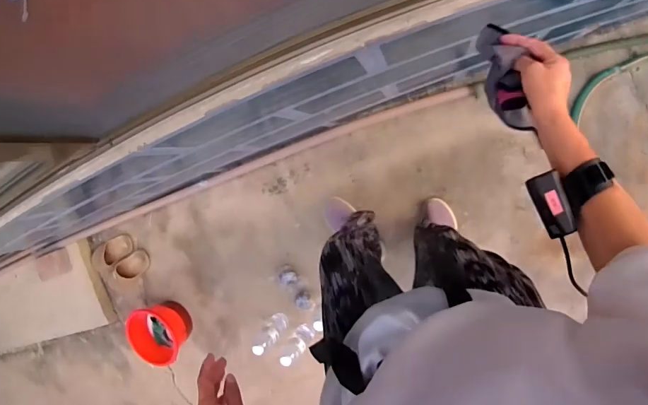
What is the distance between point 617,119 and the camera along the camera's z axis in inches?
43.22

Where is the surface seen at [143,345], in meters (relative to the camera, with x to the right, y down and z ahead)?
(-0.693, 0.540, 1.484)

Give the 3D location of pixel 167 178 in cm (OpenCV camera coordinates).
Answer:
(-50.9, -6.8, 134.3)

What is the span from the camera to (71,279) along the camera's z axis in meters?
1.579

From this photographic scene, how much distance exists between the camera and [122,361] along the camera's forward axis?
1.622 m

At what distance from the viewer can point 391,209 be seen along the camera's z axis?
1333 mm

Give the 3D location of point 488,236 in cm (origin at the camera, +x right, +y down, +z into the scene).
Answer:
(51.3, 11.3, 130.0)

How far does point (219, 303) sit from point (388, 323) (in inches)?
44.91

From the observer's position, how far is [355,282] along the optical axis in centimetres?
73.8

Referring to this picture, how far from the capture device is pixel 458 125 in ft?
4.041

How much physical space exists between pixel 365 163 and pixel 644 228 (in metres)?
0.998

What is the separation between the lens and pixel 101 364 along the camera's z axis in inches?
64.68

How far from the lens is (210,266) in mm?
1479

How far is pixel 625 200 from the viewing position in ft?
1.196
